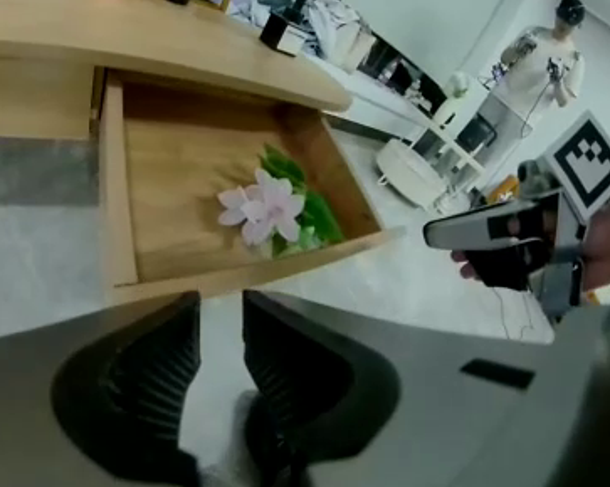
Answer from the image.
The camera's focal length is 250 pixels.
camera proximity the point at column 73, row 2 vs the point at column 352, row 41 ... The point at column 73, row 2
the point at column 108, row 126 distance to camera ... 15.4 cm
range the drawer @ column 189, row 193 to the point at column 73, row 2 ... 32.5 cm
